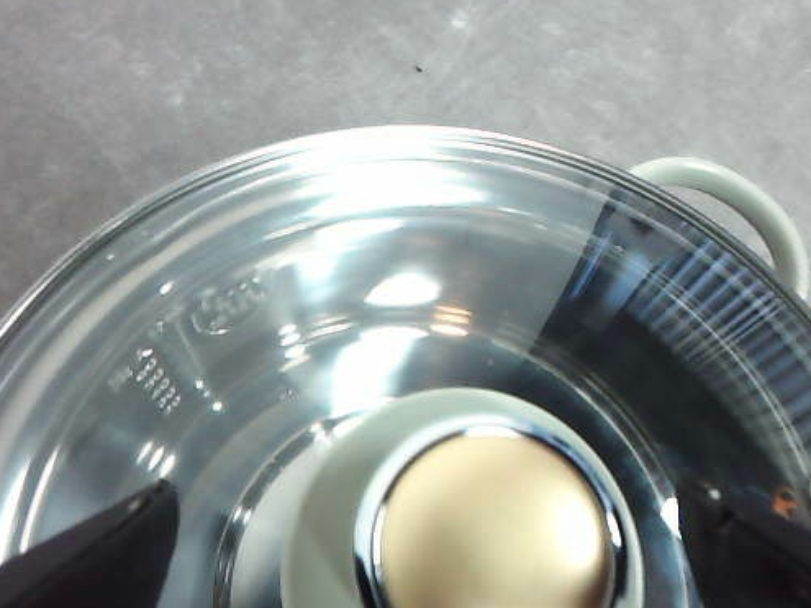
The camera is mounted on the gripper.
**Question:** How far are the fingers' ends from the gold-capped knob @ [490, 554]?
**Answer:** 1.5 centimeters

